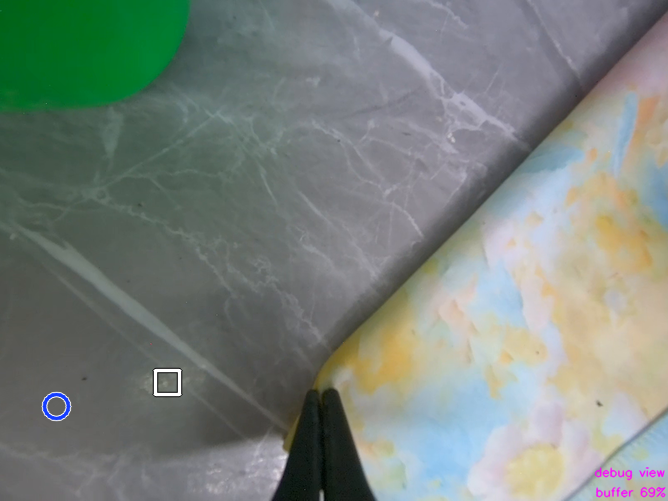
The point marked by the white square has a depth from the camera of 9 cm.
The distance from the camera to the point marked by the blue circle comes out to 9 cm.
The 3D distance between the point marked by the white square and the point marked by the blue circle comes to 3 cm.
